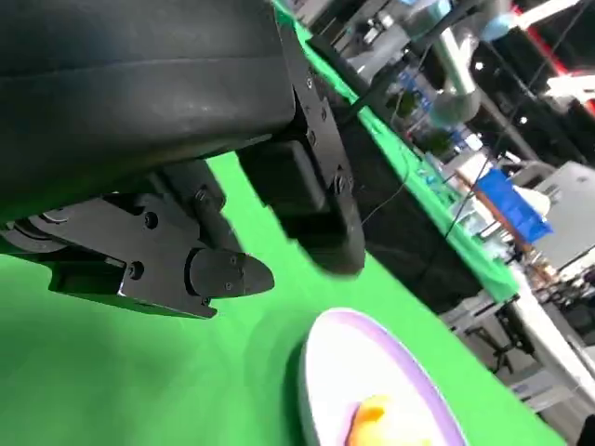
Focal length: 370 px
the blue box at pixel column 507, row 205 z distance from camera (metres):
1.053
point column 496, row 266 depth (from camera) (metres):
1.007
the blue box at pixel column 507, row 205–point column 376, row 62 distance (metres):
0.877
